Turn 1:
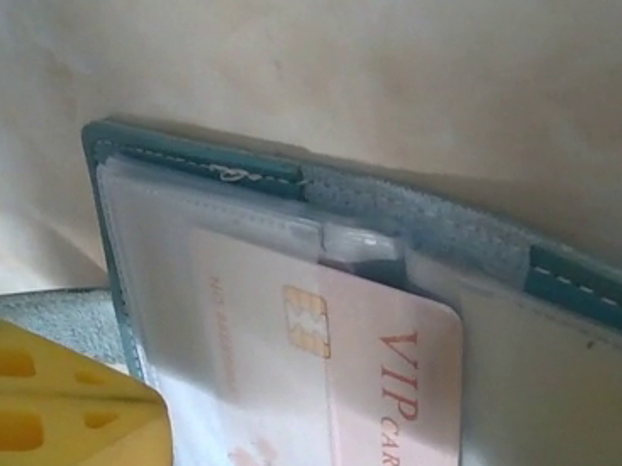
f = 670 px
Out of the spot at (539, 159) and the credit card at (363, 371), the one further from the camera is the credit card at (363, 371).
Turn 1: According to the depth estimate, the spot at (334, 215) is 10.2 centimeters from the camera.
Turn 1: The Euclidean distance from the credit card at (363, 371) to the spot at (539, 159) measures 4.4 centimeters.
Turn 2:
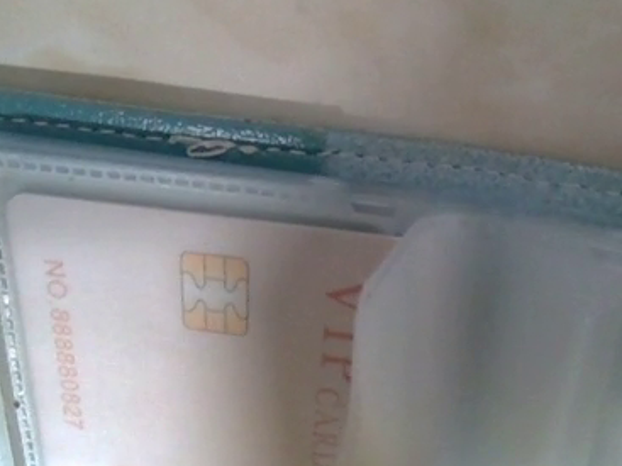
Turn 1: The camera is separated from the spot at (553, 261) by 8.3 centimeters.
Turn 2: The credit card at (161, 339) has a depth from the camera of 9.0 centimeters.
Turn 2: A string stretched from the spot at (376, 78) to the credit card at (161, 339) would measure 4.4 centimeters.
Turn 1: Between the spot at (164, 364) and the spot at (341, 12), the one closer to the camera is the spot at (341, 12).
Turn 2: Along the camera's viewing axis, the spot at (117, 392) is 9.5 centimeters out.
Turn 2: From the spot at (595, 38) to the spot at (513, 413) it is 4.9 centimeters.
